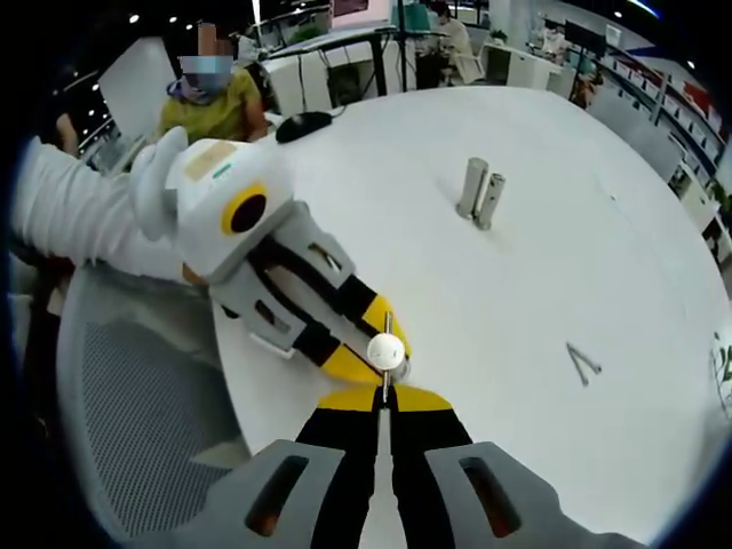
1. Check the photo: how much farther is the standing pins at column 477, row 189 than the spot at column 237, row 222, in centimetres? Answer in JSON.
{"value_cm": 11.5}
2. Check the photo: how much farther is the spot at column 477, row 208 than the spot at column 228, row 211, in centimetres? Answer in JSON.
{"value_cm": 15.0}
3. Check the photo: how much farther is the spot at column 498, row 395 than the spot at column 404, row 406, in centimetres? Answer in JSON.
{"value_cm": 7.0}
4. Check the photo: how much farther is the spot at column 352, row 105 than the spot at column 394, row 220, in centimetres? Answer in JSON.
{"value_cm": 18.0}
